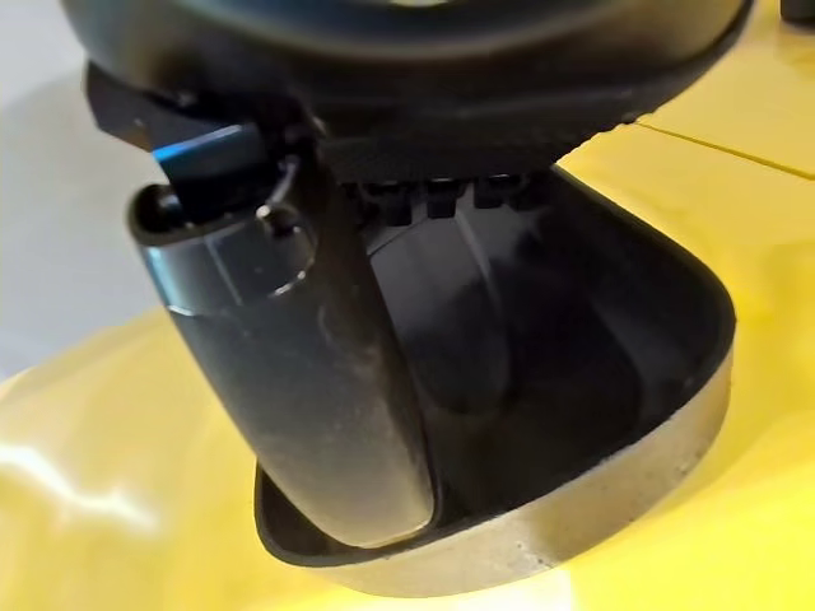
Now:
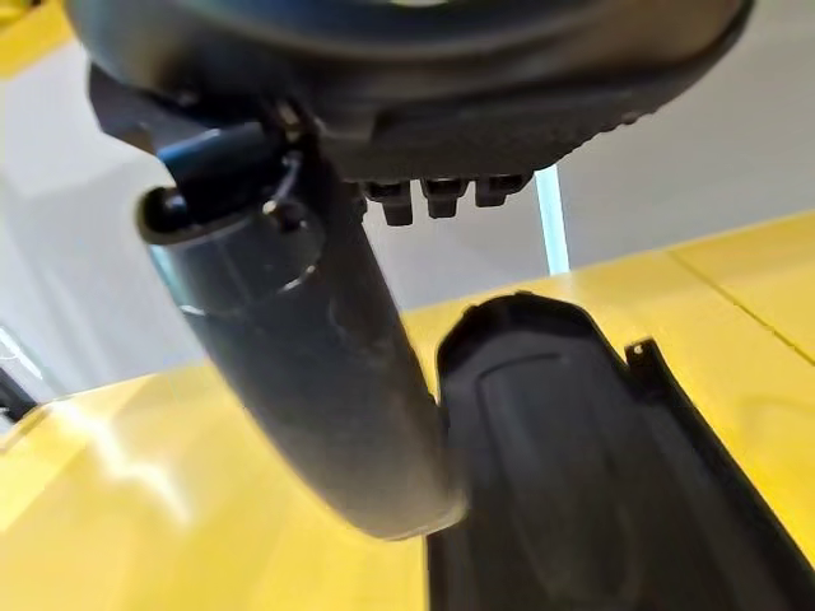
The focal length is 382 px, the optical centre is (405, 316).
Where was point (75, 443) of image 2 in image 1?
out of view
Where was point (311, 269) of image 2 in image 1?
on the gripper
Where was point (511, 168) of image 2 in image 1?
on the gripper
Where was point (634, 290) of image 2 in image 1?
hidden
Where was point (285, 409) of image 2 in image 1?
on the gripper
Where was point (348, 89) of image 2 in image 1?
on the gripper
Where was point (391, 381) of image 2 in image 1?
on the gripper
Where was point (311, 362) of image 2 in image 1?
on the gripper
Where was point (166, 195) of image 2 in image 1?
on the gripper
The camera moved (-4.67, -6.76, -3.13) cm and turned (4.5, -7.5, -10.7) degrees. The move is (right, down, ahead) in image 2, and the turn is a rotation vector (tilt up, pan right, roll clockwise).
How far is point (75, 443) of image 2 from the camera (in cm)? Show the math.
Same point in image 1: out of view, so can't triangulate
Depth by eye ≈ 49.0 cm
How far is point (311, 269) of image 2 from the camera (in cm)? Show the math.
Same point in image 1: it moves with the camera, so can't triangulate
Depth by eye ≈ 6.0 cm
